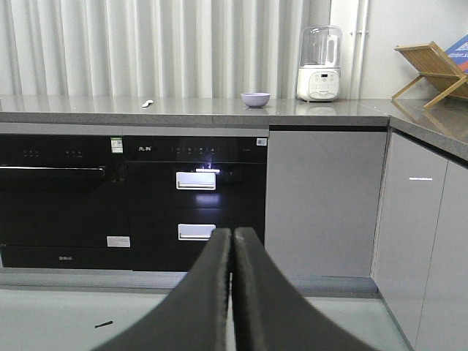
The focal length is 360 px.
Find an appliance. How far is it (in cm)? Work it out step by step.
Pixel: (319, 65)
Opposite edges: (299, 63), (339, 64)
Apparent size = √((339 - 299)² + (64 - 63)²) = 40 px
Physical size ≈ 21.8 cm
Depth = focal length × physical size / apparent size = 360 × 21.8 / 40 = 196.2 cm
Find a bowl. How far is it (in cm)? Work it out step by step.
Pixel: (256, 99)
Opposite edges: (242, 100), (268, 100)
Apparent size = 268 - 242 = 26 px
Physical size ≈ 11.6 cm
Depth = focal length × physical size / apparent size = 360 × 11.6 / 26 = 160.6 cm
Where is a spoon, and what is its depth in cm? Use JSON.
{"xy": [146, 104], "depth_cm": 166.5}
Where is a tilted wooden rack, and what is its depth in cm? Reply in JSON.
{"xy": [431, 69], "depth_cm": 171.5}
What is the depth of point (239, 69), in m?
2.017
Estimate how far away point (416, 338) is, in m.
1.190
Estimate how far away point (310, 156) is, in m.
1.473
